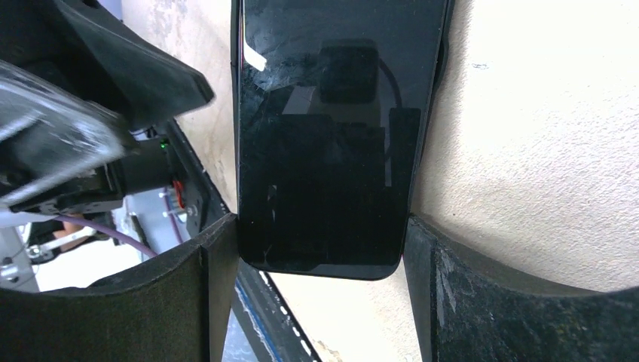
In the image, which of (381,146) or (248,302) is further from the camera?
(248,302)

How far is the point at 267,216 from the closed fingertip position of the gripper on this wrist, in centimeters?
2.7

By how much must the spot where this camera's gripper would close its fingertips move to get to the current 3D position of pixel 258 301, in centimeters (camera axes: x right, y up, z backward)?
(-6.4, -9.7, -17.0)

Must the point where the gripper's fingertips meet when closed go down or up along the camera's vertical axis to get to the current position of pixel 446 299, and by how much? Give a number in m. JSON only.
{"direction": "down", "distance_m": 0.018}

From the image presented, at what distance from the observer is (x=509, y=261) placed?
12.4cm

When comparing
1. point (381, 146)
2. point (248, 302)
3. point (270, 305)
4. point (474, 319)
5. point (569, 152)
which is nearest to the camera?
point (474, 319)

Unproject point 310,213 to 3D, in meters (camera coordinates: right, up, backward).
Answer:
(-0.006, -0.011, -0.134)

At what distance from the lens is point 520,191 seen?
0.115 meters

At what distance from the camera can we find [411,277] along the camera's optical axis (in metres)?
0.133

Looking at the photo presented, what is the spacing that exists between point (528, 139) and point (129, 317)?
0.122 metres

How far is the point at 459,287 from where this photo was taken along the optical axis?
86 mm

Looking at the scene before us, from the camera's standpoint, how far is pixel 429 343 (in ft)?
0.361

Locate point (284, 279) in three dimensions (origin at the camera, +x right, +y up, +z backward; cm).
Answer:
(-3.5, -7.8, -27.6)

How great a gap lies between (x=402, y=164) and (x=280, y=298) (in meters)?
0.207

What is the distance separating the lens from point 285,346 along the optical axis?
0.294m

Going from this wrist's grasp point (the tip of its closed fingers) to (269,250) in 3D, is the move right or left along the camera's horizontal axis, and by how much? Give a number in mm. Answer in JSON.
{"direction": "left", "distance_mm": 22}

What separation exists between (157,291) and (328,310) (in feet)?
0.582

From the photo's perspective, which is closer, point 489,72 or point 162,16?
point 489,72

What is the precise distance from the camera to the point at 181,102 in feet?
0.501

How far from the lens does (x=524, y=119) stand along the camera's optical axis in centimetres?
10.9

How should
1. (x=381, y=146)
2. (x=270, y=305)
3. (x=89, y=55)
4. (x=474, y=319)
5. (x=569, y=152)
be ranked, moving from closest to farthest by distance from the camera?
(x=474, y=319), (x=569, y=152), (x=381, y=146), (x=89, y=55), (x=270, y=305)

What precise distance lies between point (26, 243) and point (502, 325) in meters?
1.343

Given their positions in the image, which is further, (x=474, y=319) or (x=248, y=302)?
(x=248, y=302)

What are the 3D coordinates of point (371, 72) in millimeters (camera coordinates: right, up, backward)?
(16, 41, -117)

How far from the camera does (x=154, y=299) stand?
0.071 meters

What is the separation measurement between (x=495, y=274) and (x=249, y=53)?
0.344ft

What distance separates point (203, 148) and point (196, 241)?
0.264 metres
